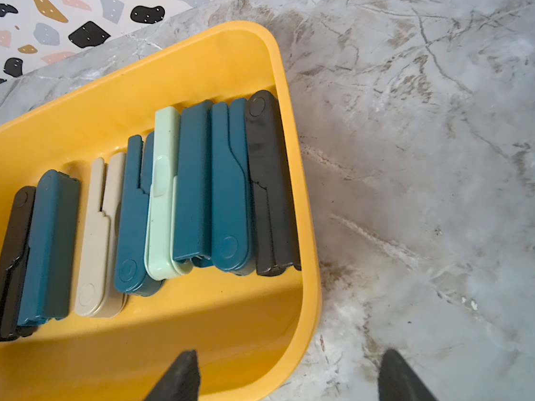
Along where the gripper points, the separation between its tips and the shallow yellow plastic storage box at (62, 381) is eleven centimetres.
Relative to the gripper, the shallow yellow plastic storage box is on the left.
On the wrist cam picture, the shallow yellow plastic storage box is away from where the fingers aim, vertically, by seventeen centimetres down.
